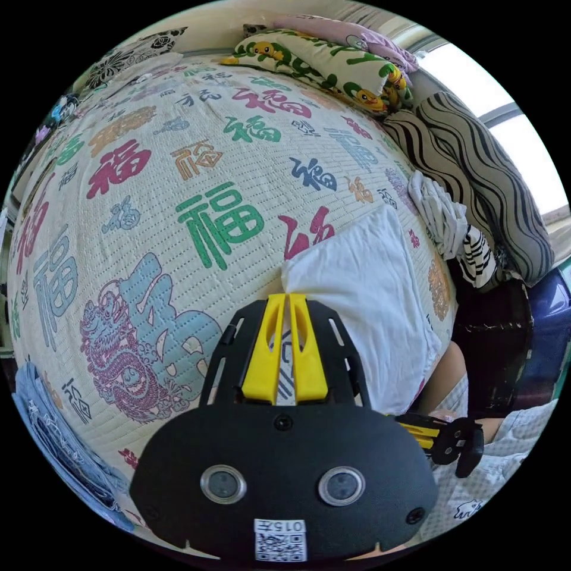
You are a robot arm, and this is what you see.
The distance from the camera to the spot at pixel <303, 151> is 29.7 centimetres.
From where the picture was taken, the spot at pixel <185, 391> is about 17.1 centimetres away.
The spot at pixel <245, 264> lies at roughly 22.4 centimetres from the camera.
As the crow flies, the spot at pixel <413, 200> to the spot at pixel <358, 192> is 32.9 centimetres.
